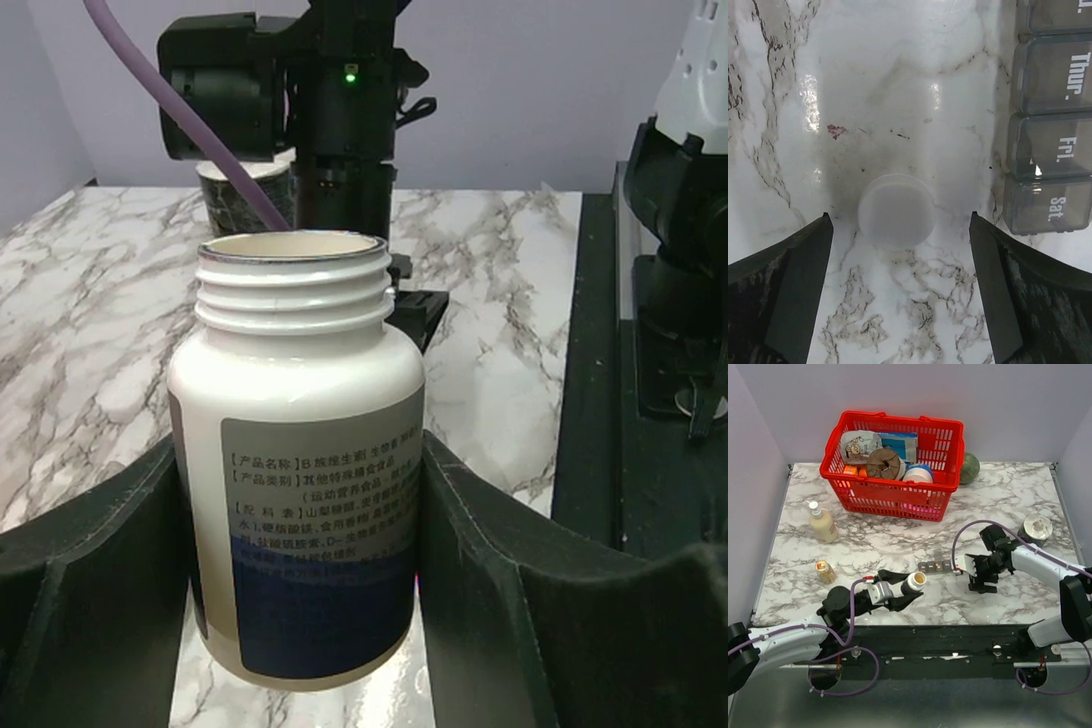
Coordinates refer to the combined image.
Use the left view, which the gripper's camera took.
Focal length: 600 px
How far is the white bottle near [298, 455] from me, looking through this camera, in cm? 10 cm
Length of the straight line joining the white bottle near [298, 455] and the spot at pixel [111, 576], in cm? 3 cm
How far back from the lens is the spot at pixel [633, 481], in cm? 36 cm
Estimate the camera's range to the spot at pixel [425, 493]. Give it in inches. 5 in
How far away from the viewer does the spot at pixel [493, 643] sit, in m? 0.07 m
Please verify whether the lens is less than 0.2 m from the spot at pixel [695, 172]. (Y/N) N
